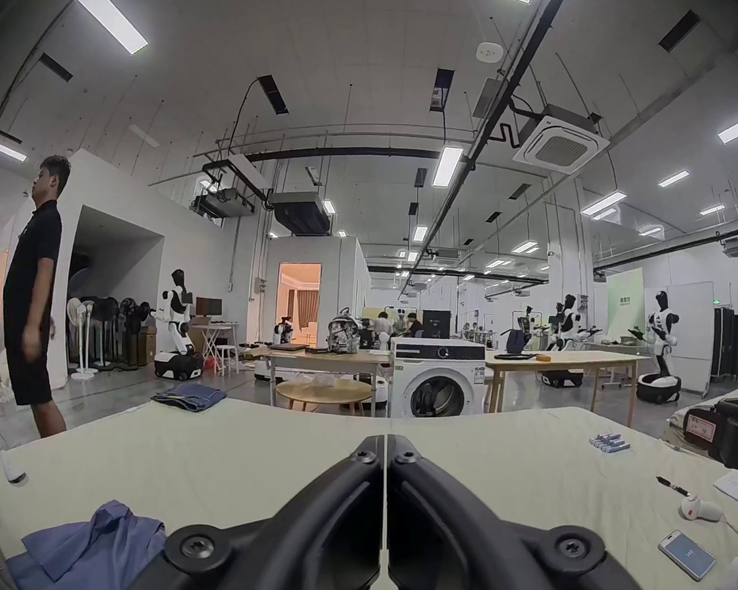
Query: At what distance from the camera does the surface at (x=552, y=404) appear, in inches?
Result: 110 in
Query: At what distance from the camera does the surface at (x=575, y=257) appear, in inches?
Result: 221 in
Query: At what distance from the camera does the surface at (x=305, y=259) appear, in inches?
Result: 268 in
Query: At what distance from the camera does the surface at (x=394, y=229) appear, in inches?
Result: 377 in
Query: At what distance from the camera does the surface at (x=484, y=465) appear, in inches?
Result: 24 in
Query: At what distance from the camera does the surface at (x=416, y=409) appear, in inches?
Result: 63 in
